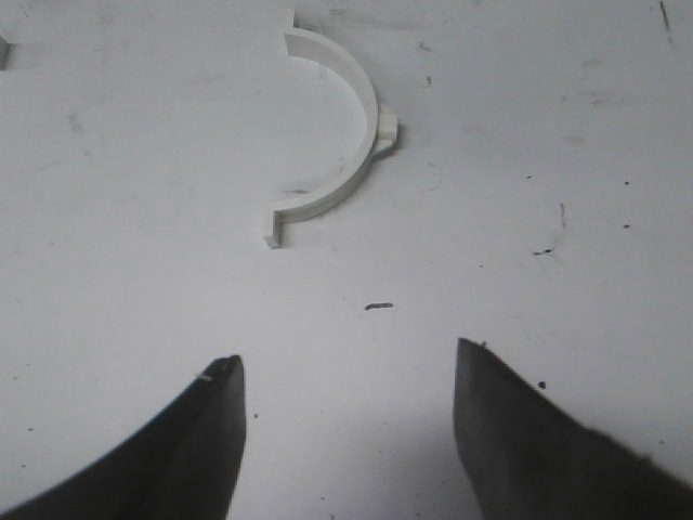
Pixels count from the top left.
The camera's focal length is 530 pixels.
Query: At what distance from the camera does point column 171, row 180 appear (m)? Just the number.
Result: 0.328
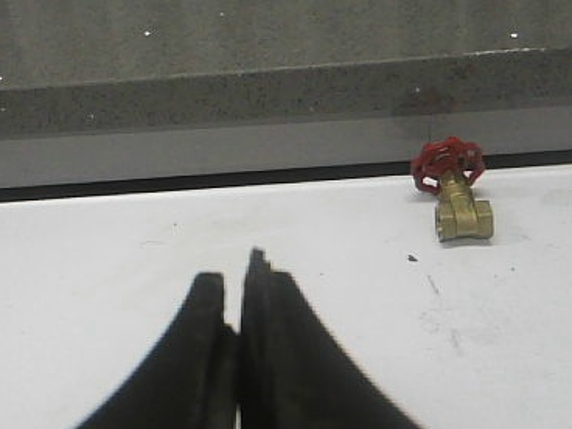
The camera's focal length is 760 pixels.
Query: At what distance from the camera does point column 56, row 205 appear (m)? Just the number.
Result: 0.593
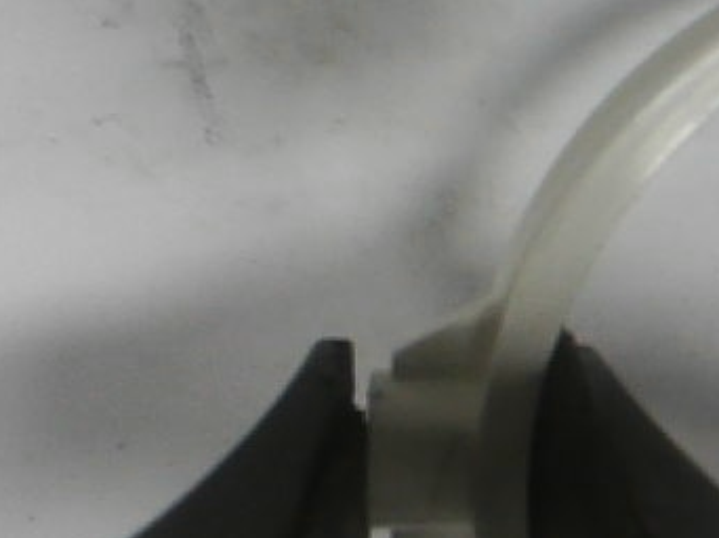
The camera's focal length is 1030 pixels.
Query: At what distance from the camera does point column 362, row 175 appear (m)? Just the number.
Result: 0.159
